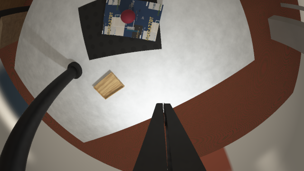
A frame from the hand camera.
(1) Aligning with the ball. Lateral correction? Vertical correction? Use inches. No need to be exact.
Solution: 4 to the left and 5 up
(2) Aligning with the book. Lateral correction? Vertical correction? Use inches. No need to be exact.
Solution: 2 to the left and 4 up
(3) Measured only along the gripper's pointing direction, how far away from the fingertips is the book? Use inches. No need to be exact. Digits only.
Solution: 13
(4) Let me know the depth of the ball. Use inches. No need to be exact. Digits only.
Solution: 12
